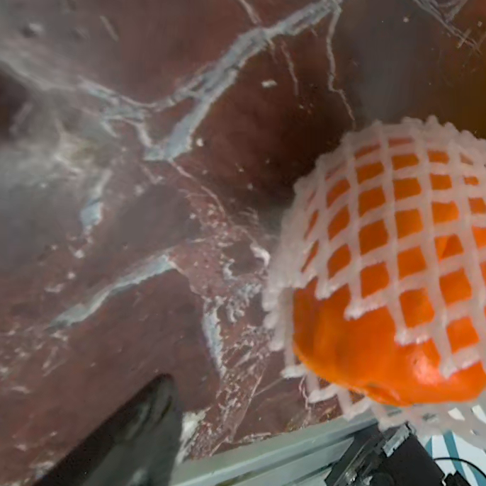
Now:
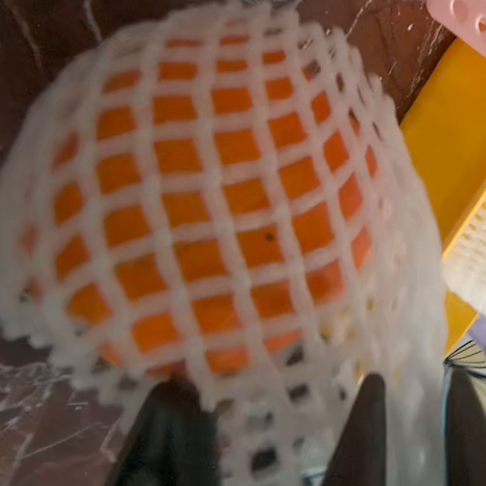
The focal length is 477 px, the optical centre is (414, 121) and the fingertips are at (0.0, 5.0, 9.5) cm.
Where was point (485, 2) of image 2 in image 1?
out of view
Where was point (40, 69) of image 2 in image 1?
[296, 97]
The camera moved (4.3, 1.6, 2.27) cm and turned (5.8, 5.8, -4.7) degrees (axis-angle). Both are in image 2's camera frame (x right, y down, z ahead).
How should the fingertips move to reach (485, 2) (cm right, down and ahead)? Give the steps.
Match in image 1: out of view, so can't triangulate
Estimated depth ~ 18.4 cm
Right of the camera ~ 2.7 cm
Down from the camera ~ -4.3 cm
Offset = (right, down, depth) - fingertips = (2.7, -4.3, 18.4) - (0.0, 5.0, 9.5) = (2.7, -9.3, 8.9) cm
If I closed now, would that point be between the fingertips? no
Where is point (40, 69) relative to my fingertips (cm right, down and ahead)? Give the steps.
Match in image 1: (296, 97)
Lens distortion: small
With the camera's turn undone = (296, 97) rotated by (-5.8, -5.8, 4.7) degrees = (244, 133)
Disparity in x = 244 - 40 = 204 px
Pixels from centre = 244 - 414 = -170 px
Depth = (focal length * move right - pixels from centre * move ahead) / disparity = (477 * 4.3 - (-170) * 2.27) / 204 = (2051.1 - (-385.9)) / 204 = 2437 / 204 = 11.9 cm
Right of the camera = (x - centre x) * depth / focal length = (40 - 414) * 11.9 / 477 = -9.3 cm
Down from the camera = (y - centre y) * depth / focal length = (69 - 121) * 11.9 / 477 = -1.3 cm
Offset = (right, down, depth) - fingertips = (-9.3, -1.3, 11.9) - (0.0, 5.0, 9.5) = (-9.3, -6.3, 2.4) cm
If I closed now, would that point be between the fingertips? no
